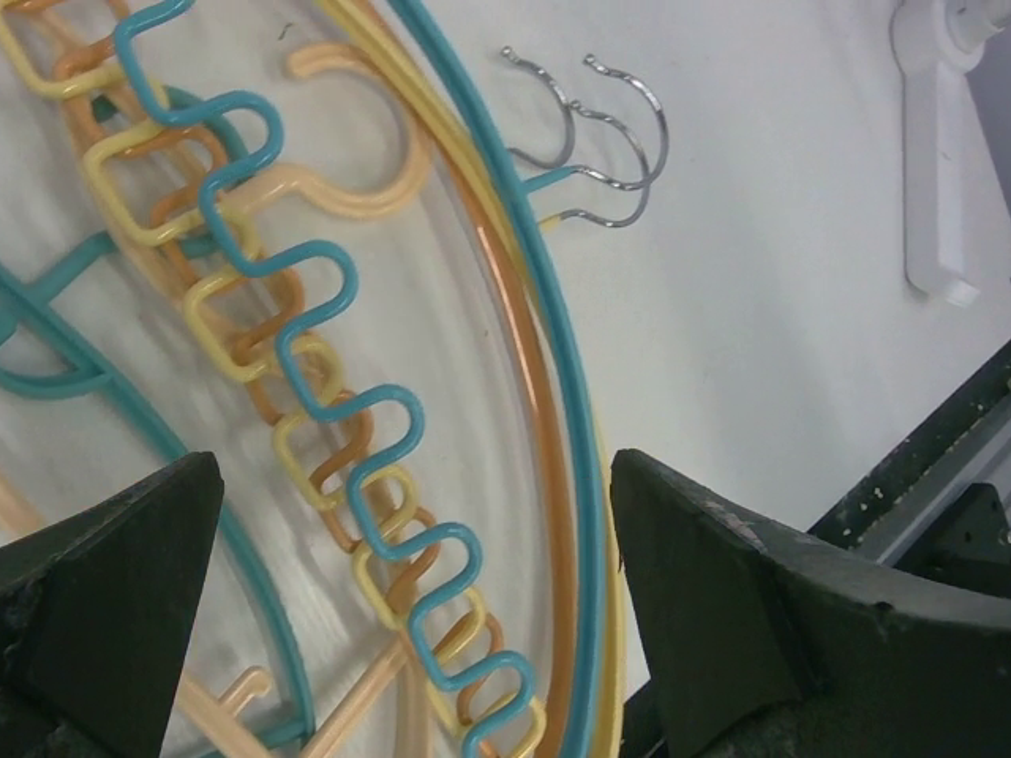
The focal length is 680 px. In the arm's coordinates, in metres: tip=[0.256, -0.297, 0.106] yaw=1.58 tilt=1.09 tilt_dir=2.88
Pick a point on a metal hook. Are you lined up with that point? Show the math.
Metal hook: at (531, 67)
Going straight down, the gripper lands at: (309, 471)
Gap right in the picture ≈ 0.104 m
Gap up in the picture ≈ 0.177 m
Picture right, in the arm's axes = (cos(yaw), sin(yaw)) = (cos(1.58), sin(1.58)) = (-0.009, 1.000)
Picture up, in the arm's axes = (-sin(yaw), cos(yaw)) = (-1.000, -0.009)
Move = gap right * picture right + gap up * picture up = 0.104 * (-0.009, 1.000) + 0.177 * (-1.000, -0.009) = (-0.178, 0.102) m
New position = tip + move = (0.256, -0.297) + (-0.178, 0.102) = (0.078, -0.195) m
Length of the move = sqrt((-0.178)^2 + 0.102^2) = 0.205 m
Lined up (within 0.02 m)? 0.205 >= 0.02, so no
